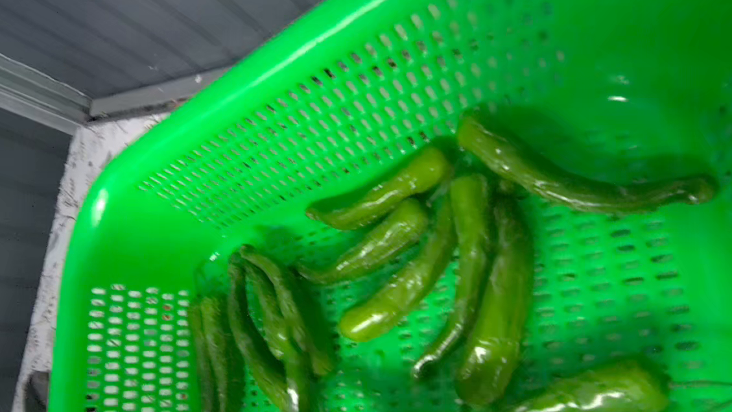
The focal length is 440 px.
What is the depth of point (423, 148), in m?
0.227
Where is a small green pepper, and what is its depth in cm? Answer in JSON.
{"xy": [374, 316], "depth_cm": 22.5}
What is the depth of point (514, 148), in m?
0.193
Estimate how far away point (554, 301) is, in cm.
19.8
